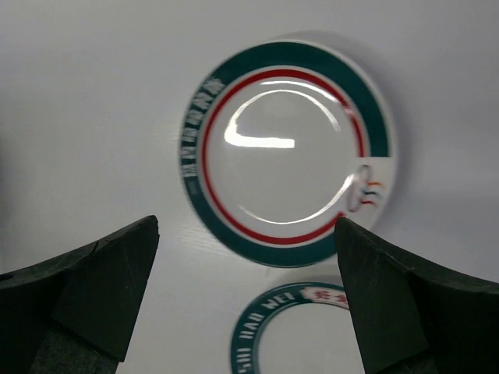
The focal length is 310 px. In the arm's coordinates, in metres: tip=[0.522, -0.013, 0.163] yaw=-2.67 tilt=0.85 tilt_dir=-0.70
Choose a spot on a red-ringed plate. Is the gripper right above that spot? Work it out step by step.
Red-ringed plate: pixel (284, 152)
Where the gripper would land: (314, 189)
Error right in the picture ≈ -0.028 m
Error up in the picture ≈ 0.033 m
Picture right, in the arm's axes = (cos(yaw), sin(yaw)) = (cos(-2.67), sin(-2.67)) = (-0.891, -0.454)
Picture up, in the arm's axes = (-sin(yaw), cos(yaw)) = (0.454, -0.891)
Move = error right × picture right + error up × picture up = -0.028 × (-0.891, -0.454) + 0.033 × (0.454, -0.891) = (0.040, -0.017) m
Goal = tip + move = (0.522, -0.013) + (0.040, -0.017) = (0.562, -0.030) m
Length of the move = √(0.040² + (-0.017)²) = 0.043 m
Lined up (within 0.02 m)? 0.043 ≥ 0.02, so no
